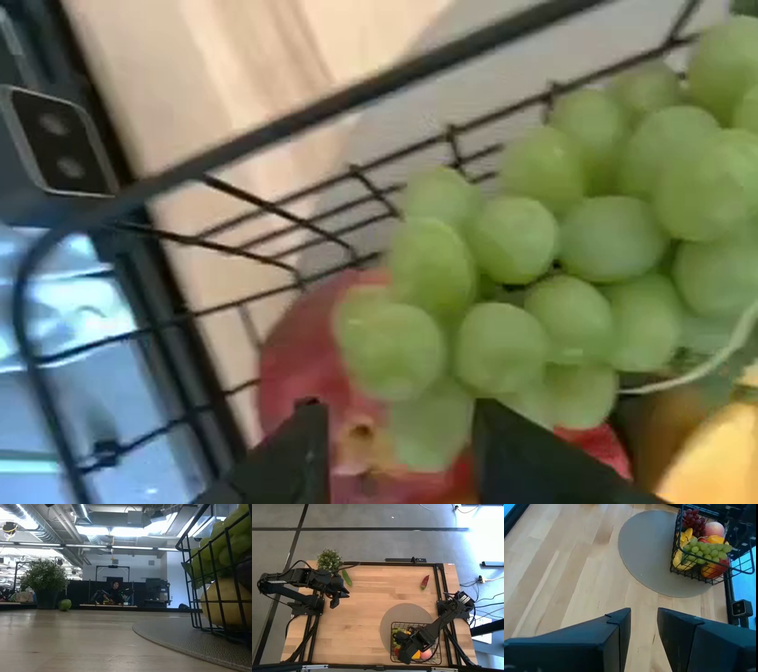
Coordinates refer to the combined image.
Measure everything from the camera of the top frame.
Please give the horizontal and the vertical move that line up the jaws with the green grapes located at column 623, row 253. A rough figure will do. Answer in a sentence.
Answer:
Go 4 cm right and 3 cm up.
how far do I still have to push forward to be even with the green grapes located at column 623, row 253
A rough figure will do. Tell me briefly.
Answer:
About 1 cm.
